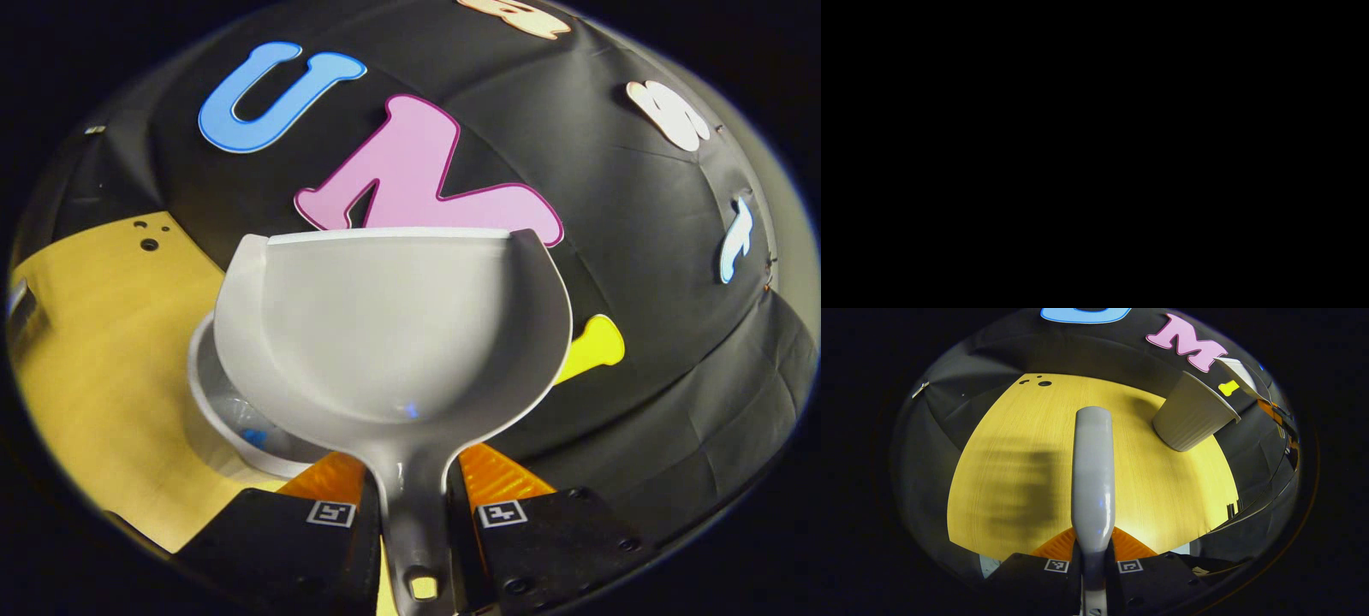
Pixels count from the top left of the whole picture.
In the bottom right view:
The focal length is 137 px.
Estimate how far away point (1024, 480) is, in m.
0.185
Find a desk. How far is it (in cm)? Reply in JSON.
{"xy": [1026, 436], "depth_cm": 22.2}
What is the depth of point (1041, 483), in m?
0.190
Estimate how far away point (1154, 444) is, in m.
0.287
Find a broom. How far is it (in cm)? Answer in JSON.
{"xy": [1093, 470], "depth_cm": 10.2}
